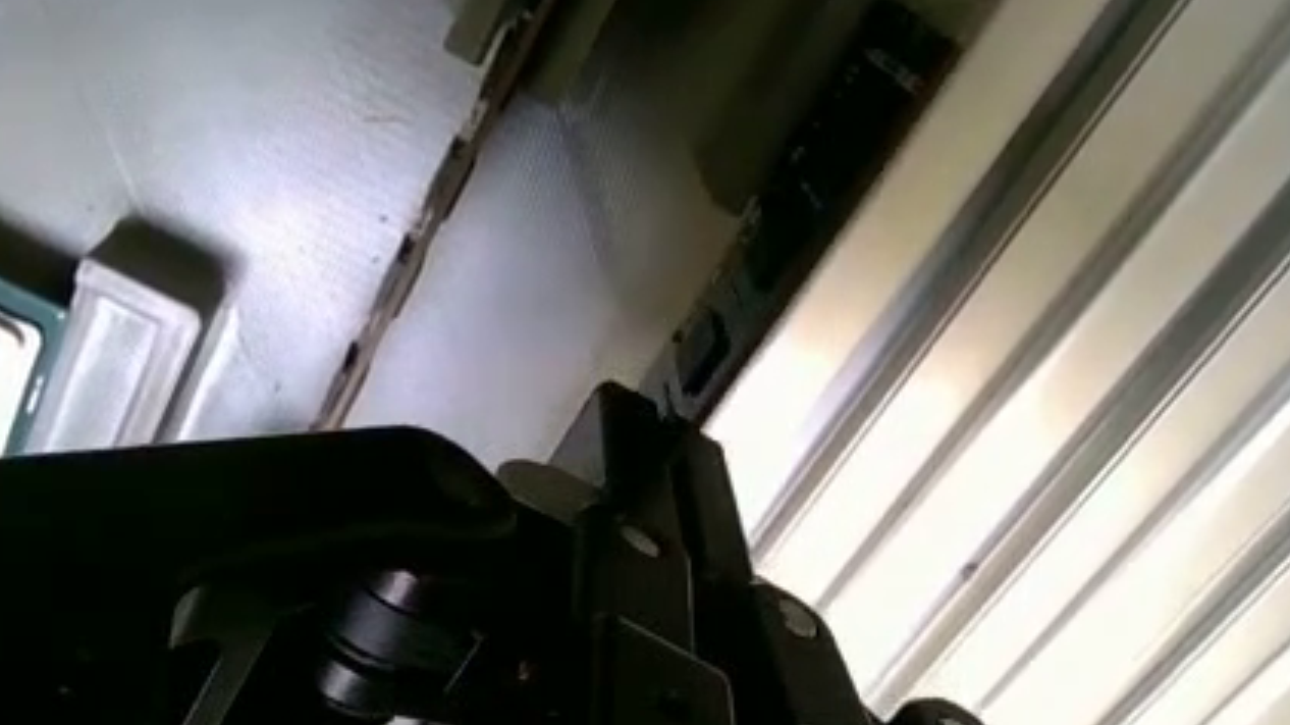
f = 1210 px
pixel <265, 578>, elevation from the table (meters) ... 0.09
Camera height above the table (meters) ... 0.17
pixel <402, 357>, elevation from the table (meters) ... 0.00
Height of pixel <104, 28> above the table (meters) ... 0.00
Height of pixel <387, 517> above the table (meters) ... 0.08
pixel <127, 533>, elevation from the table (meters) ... 0.09
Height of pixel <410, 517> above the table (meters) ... 0.08
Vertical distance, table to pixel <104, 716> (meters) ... 0.11
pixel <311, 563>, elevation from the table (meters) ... 0.09
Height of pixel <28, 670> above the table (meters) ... 0.11
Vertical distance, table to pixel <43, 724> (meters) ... 0.11
